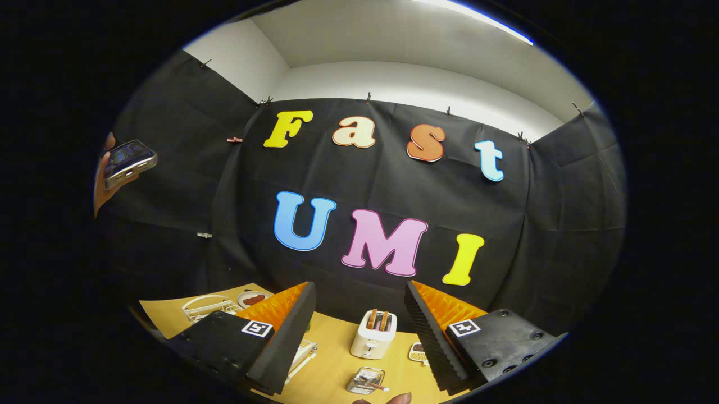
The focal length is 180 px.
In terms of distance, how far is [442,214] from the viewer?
0.781m

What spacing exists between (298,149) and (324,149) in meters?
0.160

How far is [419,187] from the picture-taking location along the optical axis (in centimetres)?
80.9

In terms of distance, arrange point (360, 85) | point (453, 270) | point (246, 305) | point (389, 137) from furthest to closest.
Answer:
1. point (360, 85)
2. point (389, 137)
3. point (453, 270)
4. point (246, 305)

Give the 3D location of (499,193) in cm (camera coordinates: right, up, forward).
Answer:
(68.7, 9.4, 75.3)

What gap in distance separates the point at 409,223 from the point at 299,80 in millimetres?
1592

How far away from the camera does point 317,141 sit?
35.97 inches

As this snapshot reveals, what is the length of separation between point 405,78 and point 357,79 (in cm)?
35.6

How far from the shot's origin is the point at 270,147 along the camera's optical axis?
950 mm

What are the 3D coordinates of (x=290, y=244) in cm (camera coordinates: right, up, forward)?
(-36.7, -20.2, 84.3)

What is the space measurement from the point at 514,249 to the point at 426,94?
120.7cm

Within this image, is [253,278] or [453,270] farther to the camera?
[253,278]

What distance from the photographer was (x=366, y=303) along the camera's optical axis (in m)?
0.758

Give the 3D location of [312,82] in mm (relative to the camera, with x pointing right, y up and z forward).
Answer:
(-423, 1187, 1105)

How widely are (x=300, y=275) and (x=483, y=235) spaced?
91.8 cm

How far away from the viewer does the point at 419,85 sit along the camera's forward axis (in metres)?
0.968

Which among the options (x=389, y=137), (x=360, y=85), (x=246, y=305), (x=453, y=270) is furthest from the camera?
(x=360, y=85)

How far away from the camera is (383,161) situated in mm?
847

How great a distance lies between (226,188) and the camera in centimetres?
90.3

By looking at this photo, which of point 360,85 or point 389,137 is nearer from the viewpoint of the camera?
point 389,137

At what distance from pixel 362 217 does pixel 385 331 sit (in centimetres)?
54.6

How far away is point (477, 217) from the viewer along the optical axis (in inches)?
29.84

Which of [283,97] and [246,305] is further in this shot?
[283,97]
